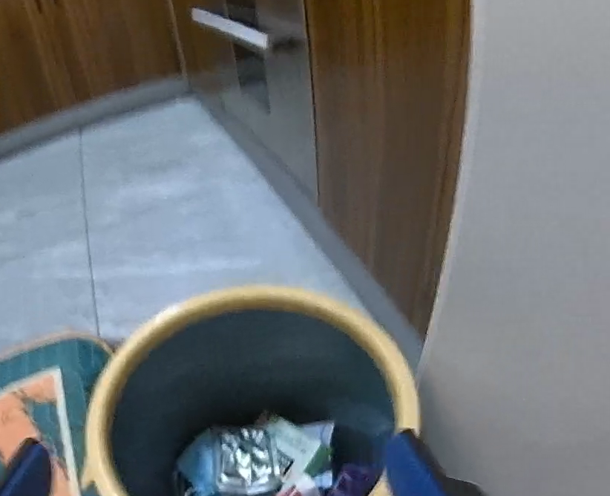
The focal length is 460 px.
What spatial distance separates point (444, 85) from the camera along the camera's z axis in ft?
1.317

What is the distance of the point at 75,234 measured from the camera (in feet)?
3.238

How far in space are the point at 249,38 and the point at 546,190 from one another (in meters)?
0.622

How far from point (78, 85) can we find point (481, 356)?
160.5cm

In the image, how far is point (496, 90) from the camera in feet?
0.682

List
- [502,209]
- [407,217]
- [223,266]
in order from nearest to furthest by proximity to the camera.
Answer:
[502,209] < [407,217] < [223,266]

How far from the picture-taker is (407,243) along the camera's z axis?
0.556 meters

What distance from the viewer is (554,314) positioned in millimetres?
211

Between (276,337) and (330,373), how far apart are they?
6.5 centimetres

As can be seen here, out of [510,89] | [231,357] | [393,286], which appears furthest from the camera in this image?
[393,286]

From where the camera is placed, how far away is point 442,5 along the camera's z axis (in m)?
0.355

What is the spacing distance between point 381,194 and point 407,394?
1.023ft

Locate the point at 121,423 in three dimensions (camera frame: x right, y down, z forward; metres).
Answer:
(-0.151, 0.145, 0.337)

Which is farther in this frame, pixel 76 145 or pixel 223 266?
pixel 76 145

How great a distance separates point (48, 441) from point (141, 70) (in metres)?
1.490

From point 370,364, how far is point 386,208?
0.254 m

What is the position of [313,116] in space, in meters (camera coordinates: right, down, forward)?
(0.018, -0.206, 0.703)

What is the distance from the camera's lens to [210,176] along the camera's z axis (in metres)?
1.152

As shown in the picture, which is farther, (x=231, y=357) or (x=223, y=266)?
(x=223, y=266)

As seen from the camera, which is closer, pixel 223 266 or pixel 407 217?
pixel 407 217

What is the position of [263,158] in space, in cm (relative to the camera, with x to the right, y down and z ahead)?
(-9.3, -20.9, 105.0)

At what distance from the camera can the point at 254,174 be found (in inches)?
44.70

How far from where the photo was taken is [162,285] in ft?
2.721
